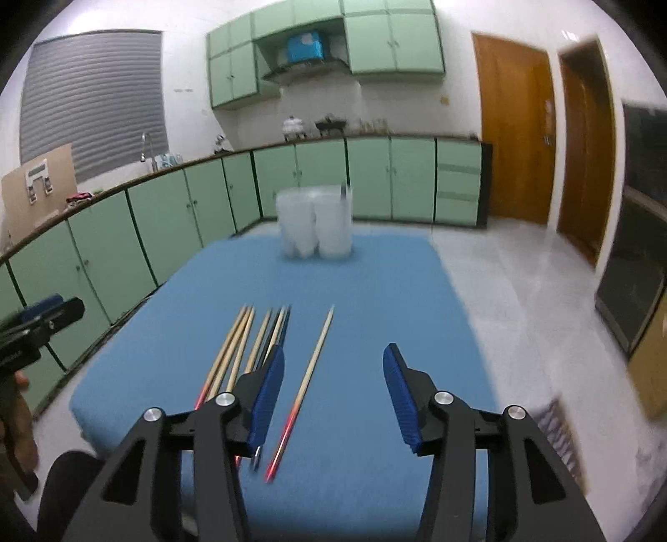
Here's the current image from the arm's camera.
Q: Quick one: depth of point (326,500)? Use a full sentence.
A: The camera is separated from point (326,500) by 150 mm.
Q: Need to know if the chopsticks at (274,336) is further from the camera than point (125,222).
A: Nope
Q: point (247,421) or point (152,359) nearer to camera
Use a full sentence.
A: Of the two, point (247,421) and point (152,359), the one nearest the camera is point (247,421).
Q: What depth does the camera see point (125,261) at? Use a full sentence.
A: Judging by eye, point (125,261) is 1165 mm from the camera.
